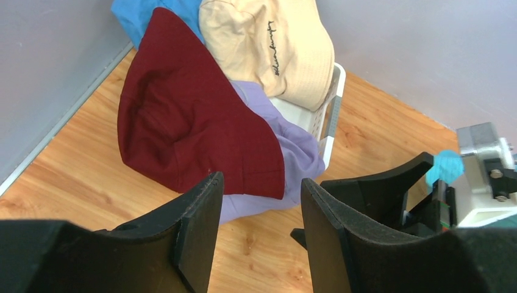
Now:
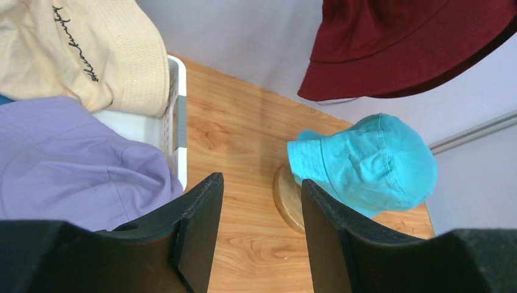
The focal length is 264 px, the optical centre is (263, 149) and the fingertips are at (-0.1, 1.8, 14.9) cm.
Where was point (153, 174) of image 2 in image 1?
[306, 151]
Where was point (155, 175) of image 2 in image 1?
[307, 152]
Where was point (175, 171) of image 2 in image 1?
[321, 153]
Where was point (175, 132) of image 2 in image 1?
[325, 124]
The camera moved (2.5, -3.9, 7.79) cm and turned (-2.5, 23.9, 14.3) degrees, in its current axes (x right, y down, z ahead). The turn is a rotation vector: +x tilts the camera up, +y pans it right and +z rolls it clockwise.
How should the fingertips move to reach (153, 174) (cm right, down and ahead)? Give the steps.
In image 1: (306, 151)
Lens distortion: small
Corrected for the turn = (306, 151) rotated by (2.5, -23.9, -14.3) degrees = (193, 143)
Disparity in x = 193 - 153 = 40 px
Pixels from centre = 193 - 263 = -70 px
Depth = (focal length * move right - pixels from centre * move ahead) / disparity = (264 * 2.5 - (-70) * 7.79) / 40 = (660 - (-545.3)) / 40 = 1205.3 / 40 = 30.1 cm
Right of the camera = (x - centre x) * depth / focal length = (153 - 263) * 30.1 / 264 = -12.5 cm
Down from the camera = (y - centre y) * depth / focal length = (174 - 149) * 30.1 / 264 = 2.9 cm
From the fingertips = (right, down, depth) - fingertips = (-12.5, 2.9, 30.1) - (-0.1, 1.8, 14.9) = (-12.4, 1.1, 15.2) cm
Between the fingers? no
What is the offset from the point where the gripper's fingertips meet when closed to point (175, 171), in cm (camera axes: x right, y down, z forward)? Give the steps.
In image 1: (321, 153)
Lens distortion: small
Corrected for the turn = (321, 153) rotated by (2.5, -23.9, -14.3) degrees = (208, 141)
Disparity in x = 208 - 175 = 33 px
Pixels from centre = 208 - 263 = -55 px
Depth = (focal length * move right - pixels from centre * move ahead) / disparity = (264 * 2.5 - (-55) * 7.79) / 33 = (660 - (-428.45)) / 33 = 1088.45 / 33 = 33.0 cm
Right of the camera = (x - centre x) * depth / focal length = (175 - 263) * 33.0 / 264 = -11.0 cm
Down from the camera = (y - centre y) * depth / focal length = (171 - 149) * 33.0 / 264 = 2.8 cm
From the fingertips = (right, down, depth) - fingertips = (-11.0, 2.8, 33.0) - (-0.1, 1.8, 14.9) = (-10.9, 1.0, 18.1) cm
Between the fingers? no
